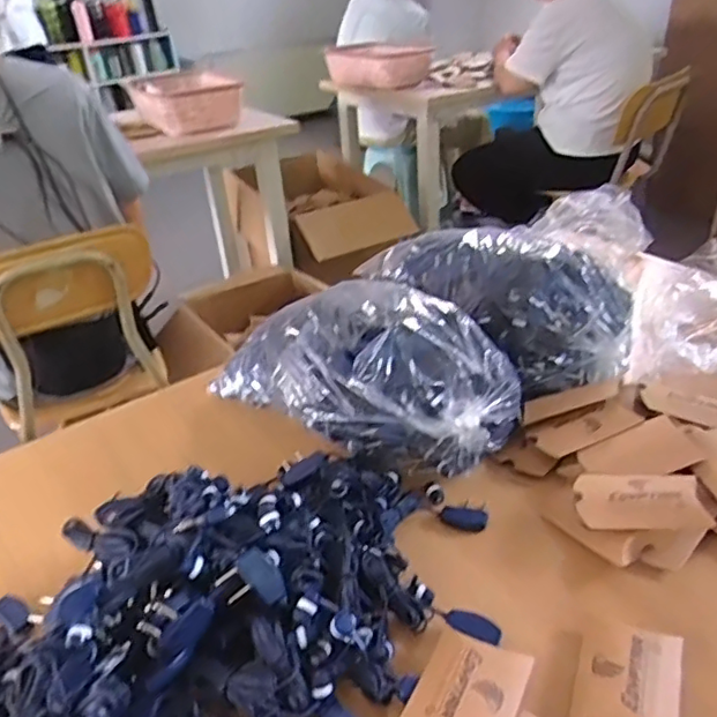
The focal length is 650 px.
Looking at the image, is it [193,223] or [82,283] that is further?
[193,223]

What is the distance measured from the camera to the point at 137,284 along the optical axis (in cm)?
129.0

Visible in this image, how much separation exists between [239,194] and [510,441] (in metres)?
2.02

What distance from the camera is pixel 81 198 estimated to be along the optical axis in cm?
123.8

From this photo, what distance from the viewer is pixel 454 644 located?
1.236 feet

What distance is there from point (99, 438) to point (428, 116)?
6.137 ft

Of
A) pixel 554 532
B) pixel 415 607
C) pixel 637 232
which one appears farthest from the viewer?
pixel 637 232

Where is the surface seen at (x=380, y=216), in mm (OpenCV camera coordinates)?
(70, -446, 2065)

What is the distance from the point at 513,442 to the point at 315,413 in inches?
6.72

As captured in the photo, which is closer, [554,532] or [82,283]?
[554,532]

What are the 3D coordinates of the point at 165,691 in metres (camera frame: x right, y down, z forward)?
(-0.109, 0.189, 0.367)

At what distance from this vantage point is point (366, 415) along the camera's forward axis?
50.7 cm

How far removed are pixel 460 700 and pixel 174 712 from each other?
158 millimetres

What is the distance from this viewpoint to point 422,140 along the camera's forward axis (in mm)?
2237

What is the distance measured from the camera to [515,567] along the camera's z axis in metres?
0.46

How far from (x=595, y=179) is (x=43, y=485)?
2014 millimetres

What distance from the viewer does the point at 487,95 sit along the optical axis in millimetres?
2223

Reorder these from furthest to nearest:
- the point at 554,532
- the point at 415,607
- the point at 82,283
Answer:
the point at 82,283 → the point at 554,532 → the point at 415,607

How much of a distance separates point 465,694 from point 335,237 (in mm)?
1721

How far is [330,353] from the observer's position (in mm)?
525

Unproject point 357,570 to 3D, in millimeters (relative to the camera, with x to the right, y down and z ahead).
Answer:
(-1, 134, 408)

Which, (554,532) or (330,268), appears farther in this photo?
(330,268)

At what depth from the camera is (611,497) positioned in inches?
18.04
